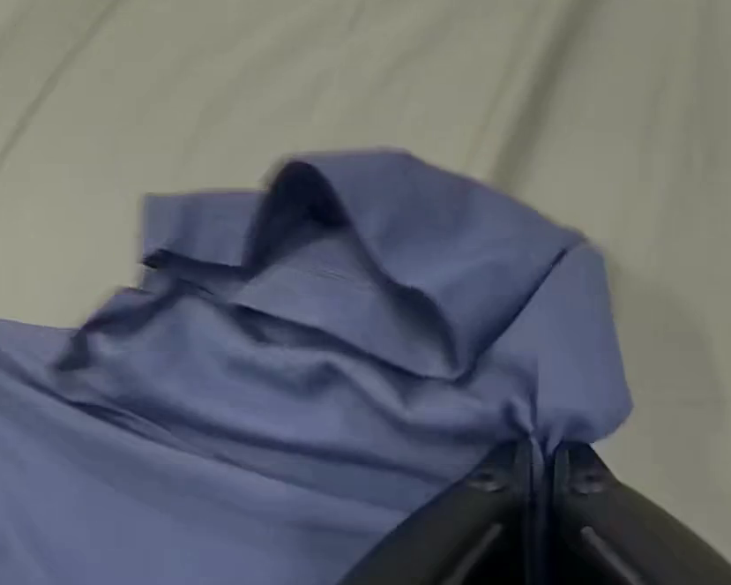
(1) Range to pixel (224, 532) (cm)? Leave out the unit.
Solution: 16.2
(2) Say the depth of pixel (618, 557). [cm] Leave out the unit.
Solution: 6.2
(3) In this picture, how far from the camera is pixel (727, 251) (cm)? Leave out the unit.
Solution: 13.4
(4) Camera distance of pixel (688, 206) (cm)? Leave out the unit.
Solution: 14.5
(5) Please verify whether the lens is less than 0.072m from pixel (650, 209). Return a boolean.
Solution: false
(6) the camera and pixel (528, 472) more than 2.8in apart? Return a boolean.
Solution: true
